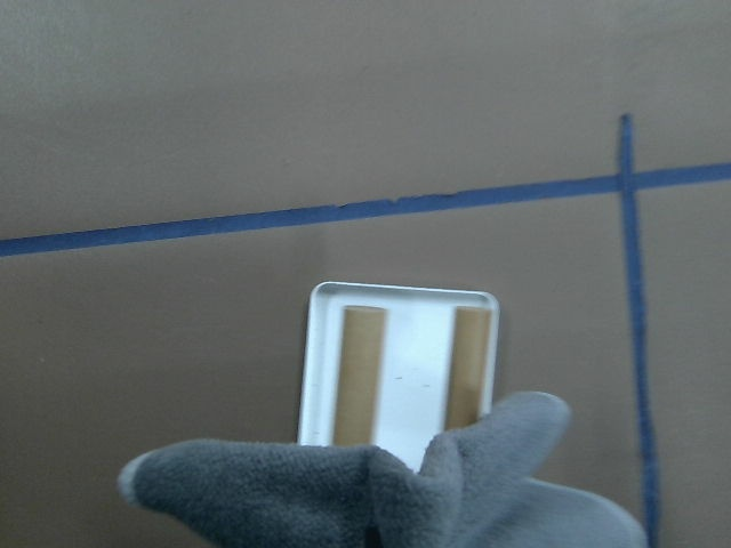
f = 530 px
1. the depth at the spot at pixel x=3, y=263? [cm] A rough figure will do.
32
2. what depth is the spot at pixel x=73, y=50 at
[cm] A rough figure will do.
32
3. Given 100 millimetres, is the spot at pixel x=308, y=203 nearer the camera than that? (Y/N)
N
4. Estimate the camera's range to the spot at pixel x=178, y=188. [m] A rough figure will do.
0.32
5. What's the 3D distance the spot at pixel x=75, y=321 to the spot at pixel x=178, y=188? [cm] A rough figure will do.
10
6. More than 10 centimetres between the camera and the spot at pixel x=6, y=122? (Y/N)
Y
